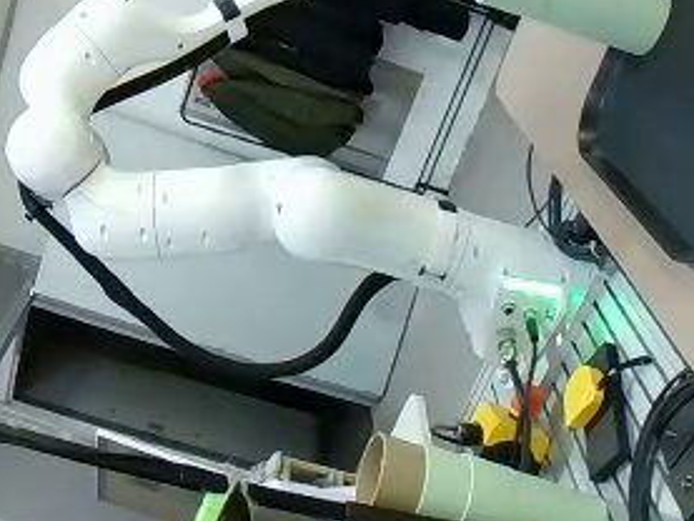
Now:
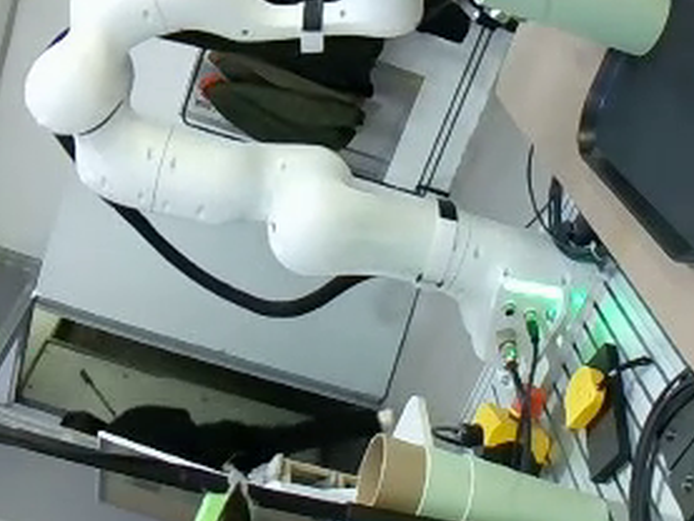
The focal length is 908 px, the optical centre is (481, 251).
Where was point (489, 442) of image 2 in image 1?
[488, 441]
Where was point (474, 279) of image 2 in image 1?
[474, 277]
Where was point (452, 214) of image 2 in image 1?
[451, 212]
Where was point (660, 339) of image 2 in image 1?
[659, 338]
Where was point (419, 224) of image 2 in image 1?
[419, 222]
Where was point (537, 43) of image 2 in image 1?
[537, 42]
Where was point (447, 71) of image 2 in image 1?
[446, 69]
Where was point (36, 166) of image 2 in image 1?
hidden
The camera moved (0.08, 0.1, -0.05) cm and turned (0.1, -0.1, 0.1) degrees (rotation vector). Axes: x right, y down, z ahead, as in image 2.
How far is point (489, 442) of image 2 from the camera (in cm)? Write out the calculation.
In image 1: (488, 441)
Lens distortion: small
With the camera's turn undone = (488, 441) rotated by (-0.1, 0.1, -0.1) degrees = (490, 443)
Shift in x = 490 - 489 = 1 px, too small to triangulate
Estimated depth ~ 105.9 cm
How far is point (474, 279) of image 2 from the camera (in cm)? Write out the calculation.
In image 1: (474, 277)
Lens distortion: small
With the camera's turn undone = (474, 277) rotated by (-0.1, 0.1, -0.1) degrees = (476, 279)
Shift in x = 476 - 474 = 2 px, too small to triangulate
Estimated depth ~ 111.4 cm
